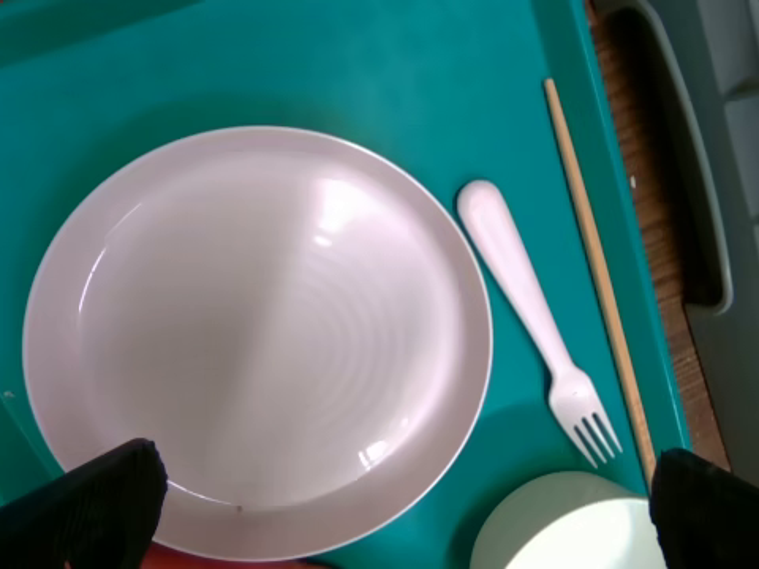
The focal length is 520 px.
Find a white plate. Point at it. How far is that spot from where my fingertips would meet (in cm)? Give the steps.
Where the fingertips would meet: at (403, 468), depth ≈ 9.5 cm
White plate: at (258, 326), depth ≈ 22.4 cm
Ahead = object depth − fingertip depth = 22.4 − 9.5 = 12.9 cm
Right of the fingertips ≈ -6.5 cm
Down from the fingertips ≈ -1.6 cm
Straight-line distance = √(ahead² + right² + down²) = √(12.9² + (-6.5)² + (-1.6)²) = 14.5 cm
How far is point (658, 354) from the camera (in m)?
0.258
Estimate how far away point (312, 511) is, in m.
0.241
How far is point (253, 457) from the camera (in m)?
0.235
